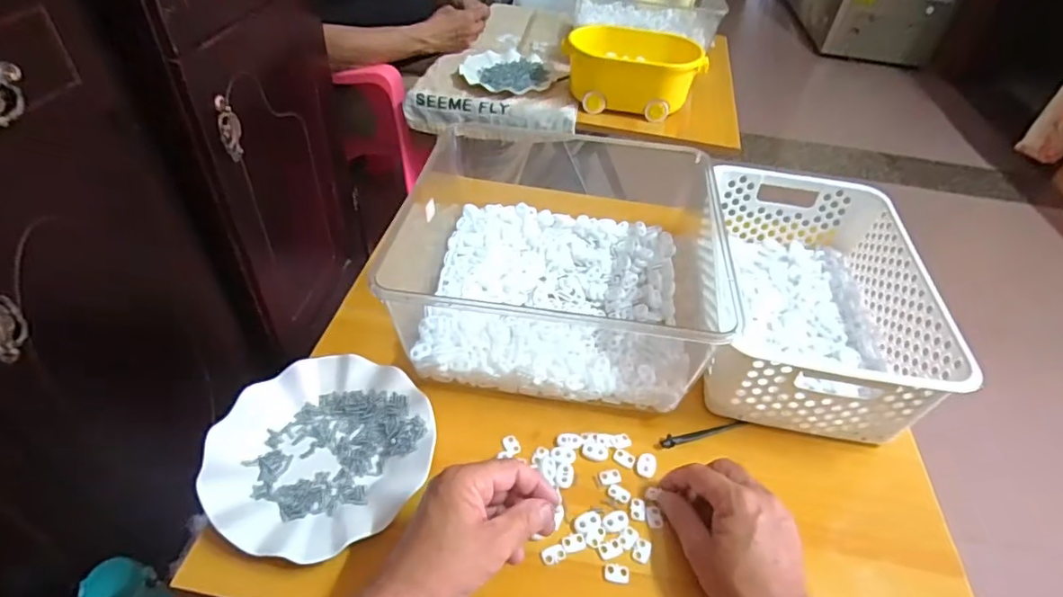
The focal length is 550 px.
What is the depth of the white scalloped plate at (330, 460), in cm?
47.7
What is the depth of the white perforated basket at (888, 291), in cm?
58.6
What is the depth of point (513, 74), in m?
1.06
